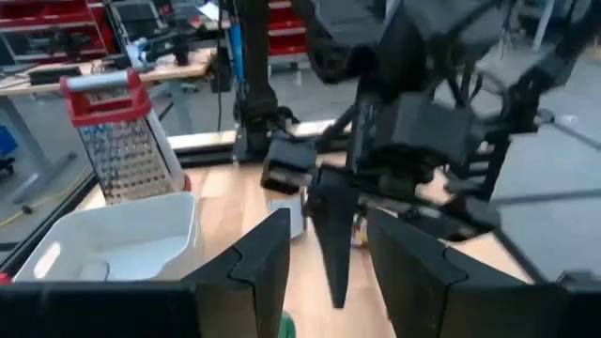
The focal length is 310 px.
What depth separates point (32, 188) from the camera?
7.503ft

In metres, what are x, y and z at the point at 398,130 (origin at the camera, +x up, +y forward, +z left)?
(0.025, 0.185, -0.058)

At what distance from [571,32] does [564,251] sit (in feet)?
4.255

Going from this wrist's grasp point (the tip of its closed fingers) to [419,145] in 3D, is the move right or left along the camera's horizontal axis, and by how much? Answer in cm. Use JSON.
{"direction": "right", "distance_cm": 5.9}

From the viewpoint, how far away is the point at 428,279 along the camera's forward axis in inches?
2.53

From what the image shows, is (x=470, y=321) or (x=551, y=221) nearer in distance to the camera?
(x=470, y=321)

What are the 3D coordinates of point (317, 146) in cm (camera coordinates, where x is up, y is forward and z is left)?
(5.5, 67.9, -3.3)

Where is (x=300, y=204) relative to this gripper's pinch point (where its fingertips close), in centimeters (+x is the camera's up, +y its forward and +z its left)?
(-2.7, 32.3, 1.3)

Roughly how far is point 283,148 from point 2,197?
3.003 m

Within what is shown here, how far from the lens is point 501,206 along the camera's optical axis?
1.748 metres

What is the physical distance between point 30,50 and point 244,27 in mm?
4780

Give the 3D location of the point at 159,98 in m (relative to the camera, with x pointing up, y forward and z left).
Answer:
(0.871, 3.578, 1.702)

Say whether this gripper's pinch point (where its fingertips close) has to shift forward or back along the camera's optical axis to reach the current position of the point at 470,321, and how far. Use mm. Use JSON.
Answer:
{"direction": "back", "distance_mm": 58}

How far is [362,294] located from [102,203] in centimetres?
52.1

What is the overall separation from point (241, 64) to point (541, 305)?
1.890 feet

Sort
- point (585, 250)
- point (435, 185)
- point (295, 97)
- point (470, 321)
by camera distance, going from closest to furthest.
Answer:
1. point (470, 321)
2. point (435, 185)
3. point (585, 250)
4. point (295, 97)

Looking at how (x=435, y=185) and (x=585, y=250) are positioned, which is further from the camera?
(x=585, y=250)

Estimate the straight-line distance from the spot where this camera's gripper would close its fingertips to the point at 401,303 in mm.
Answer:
38

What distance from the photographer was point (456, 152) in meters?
0.181

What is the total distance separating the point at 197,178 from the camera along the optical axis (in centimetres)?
64.7

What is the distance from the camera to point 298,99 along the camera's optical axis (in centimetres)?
351.9

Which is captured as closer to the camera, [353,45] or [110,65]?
[353,45]

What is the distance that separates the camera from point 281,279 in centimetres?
8.6

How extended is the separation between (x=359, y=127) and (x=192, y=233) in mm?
269

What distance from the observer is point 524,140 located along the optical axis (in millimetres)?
2349

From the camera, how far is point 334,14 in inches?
11.49

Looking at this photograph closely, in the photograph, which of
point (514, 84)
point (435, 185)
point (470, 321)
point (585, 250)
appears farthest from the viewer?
point (585, 250)
